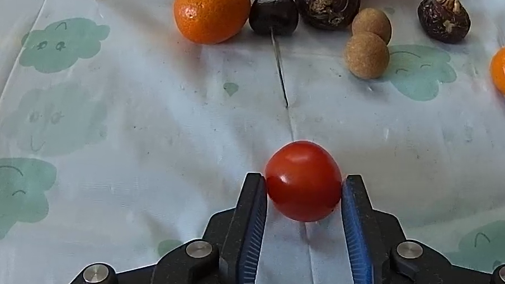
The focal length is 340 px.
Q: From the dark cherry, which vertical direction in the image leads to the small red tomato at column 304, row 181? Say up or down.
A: down
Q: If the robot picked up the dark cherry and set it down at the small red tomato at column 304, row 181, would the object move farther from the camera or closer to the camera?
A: closer
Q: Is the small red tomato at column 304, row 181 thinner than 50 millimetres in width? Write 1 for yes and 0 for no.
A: 1
